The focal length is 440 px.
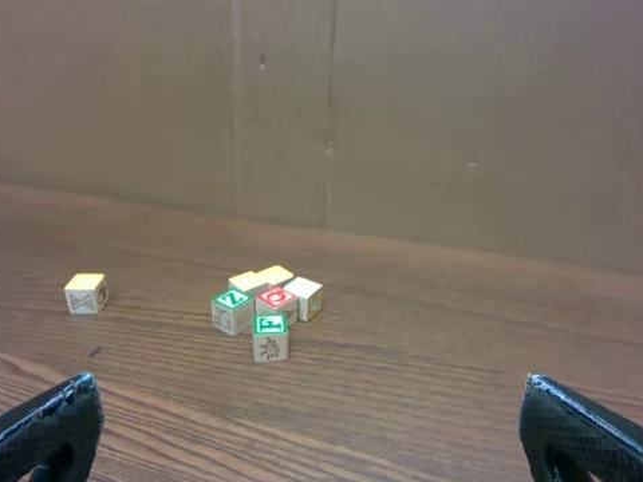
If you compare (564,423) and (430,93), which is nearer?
(564,423)

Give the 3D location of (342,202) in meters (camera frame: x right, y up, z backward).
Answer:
(0.030, 0.056, -0.632)

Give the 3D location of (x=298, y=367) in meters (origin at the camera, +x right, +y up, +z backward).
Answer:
(-0.021, -0.111, -0.380)

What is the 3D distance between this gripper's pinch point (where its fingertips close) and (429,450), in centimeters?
25.5

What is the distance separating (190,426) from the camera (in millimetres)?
316

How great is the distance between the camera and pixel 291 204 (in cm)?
65.5

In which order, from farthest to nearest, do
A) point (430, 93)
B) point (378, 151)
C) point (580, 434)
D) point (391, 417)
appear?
1. point (378, 151)
2. point (430, 93)
3. point (391, 417)
4. point (580, 434)

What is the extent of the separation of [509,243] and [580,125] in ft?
0.55

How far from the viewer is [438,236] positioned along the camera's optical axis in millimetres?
614

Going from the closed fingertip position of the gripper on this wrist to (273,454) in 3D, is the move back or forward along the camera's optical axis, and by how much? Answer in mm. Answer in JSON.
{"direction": "forward", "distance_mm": 204}

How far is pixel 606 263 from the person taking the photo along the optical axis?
1.859ft

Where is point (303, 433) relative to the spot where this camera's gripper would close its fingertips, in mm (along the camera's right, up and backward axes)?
(-10, -106, -222)

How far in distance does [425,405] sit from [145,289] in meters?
0.32

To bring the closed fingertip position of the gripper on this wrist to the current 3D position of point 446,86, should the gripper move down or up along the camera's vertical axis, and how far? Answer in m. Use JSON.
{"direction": "up", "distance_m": 0.224}

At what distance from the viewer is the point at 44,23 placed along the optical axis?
652 mm

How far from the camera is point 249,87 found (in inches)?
23.70

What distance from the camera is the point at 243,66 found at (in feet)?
1.94

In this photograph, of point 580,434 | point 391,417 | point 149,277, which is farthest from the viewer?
point 149,277

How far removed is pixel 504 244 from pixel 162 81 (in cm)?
54.1

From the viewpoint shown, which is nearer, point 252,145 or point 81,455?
point 81,455

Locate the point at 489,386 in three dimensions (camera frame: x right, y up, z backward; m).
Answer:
(0.141, -0.122, -0.369)

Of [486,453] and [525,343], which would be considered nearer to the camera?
[486,453]

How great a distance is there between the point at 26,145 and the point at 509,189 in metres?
0.80

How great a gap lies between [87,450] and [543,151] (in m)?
0.57

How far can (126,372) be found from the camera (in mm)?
362

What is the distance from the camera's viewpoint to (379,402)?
34.7 centimetres

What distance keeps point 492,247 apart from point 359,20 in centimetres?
34.1
